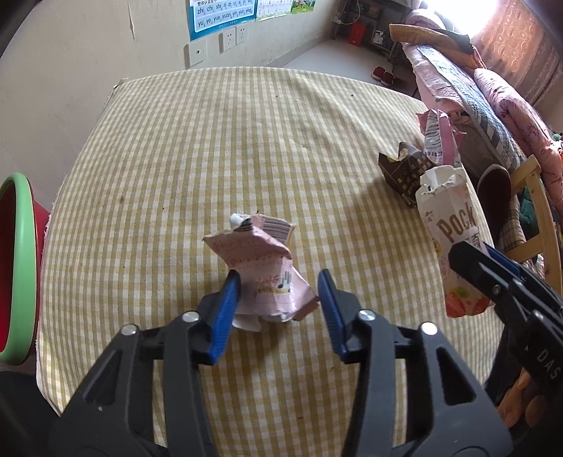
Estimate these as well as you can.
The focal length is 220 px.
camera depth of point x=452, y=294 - 10.0 cm
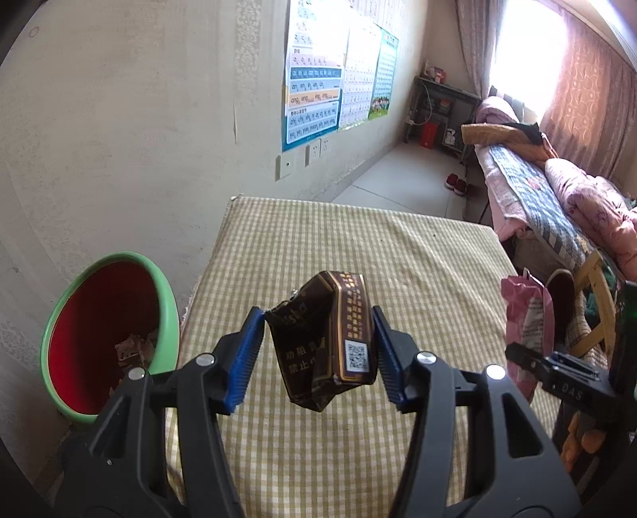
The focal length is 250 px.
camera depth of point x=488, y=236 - 42.7 cm
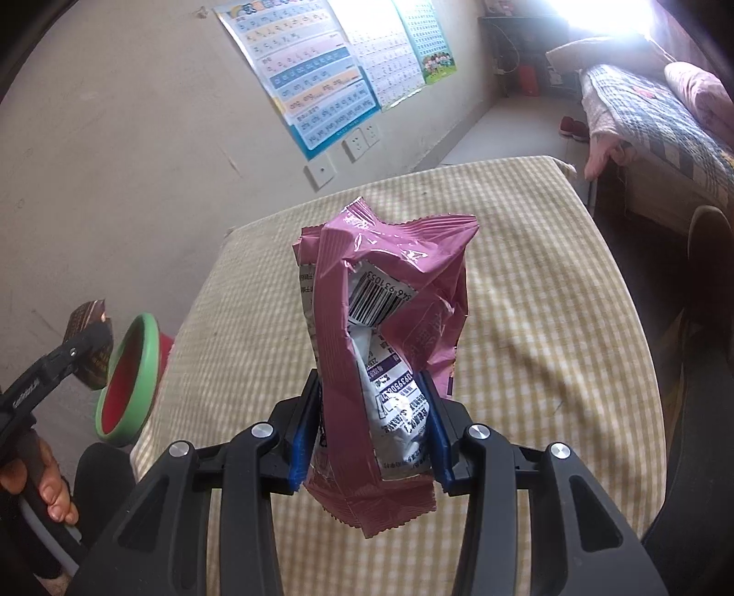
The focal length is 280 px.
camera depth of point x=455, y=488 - 6.3 cm
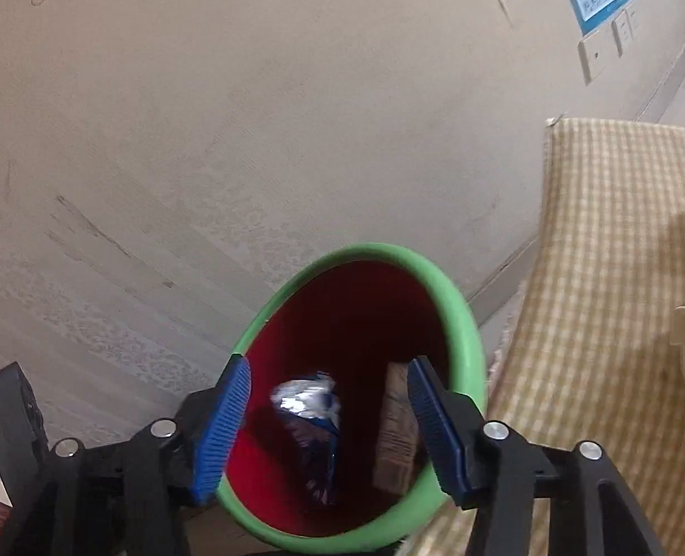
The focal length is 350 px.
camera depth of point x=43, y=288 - 30.6 cm
